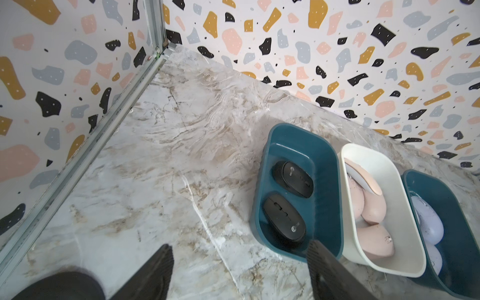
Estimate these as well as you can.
Q1. Fingertips: closer than 0.4 m to the black mouse at (290, 176)? (Y/N)
A1. Y

Q2. How far would the fingers have to move in a straight line to touch the white bin at (407, 264)?
A2. Right now, the white bin at (407, 264) is 0.426 m from the gripper tips.

Q3. Given the gripper's current pointing direction, how far ahead of the fingertips is the blue bin at (292, 144)?
A3. Moving straight along its axis, the tool tip reaches the level of the blue bin at (292, 144) after 0.309 m.

Q4. Could you work out how far sideways the hand has to go to line up with the blue bin at (292, 144)?
A4. Seen from the wrist camera, the blue bin at (292, 144) is offset from the fingertips by 0.134 m right.

